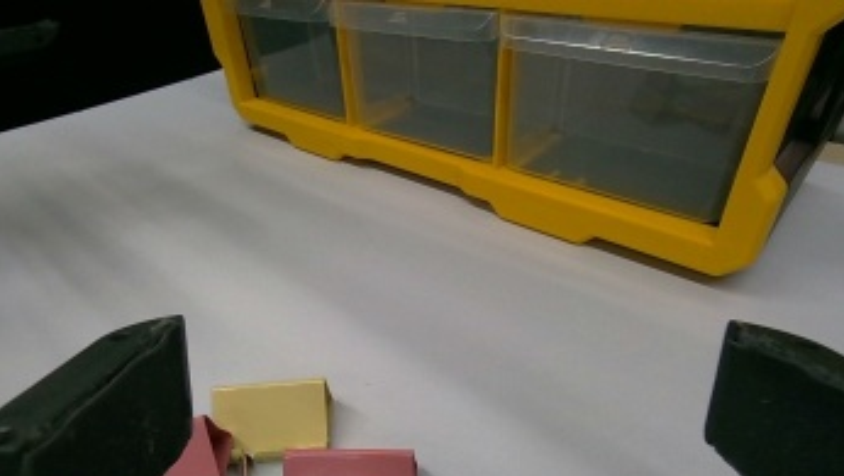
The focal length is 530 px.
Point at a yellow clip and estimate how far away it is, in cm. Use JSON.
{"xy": [271, 416], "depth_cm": 18.8}
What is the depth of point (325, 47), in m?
0.353
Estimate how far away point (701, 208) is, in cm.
24.0
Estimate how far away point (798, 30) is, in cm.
18.0
